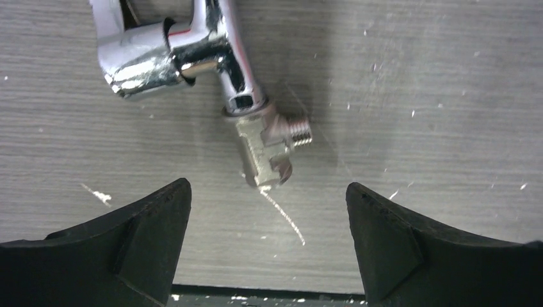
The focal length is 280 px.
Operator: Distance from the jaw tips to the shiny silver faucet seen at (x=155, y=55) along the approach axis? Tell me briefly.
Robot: The shiny silver faucet seen at (x=155, y=55) is 1.4 centimetres ahead.
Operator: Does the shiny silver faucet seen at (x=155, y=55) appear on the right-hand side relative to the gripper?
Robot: Nope.
